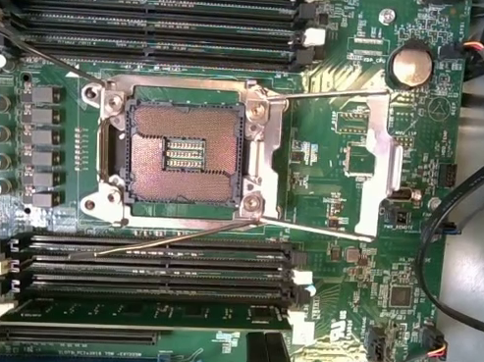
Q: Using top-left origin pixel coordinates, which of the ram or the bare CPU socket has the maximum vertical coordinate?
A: The ram.
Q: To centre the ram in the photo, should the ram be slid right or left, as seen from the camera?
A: Right.
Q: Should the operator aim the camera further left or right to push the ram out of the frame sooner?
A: Right.
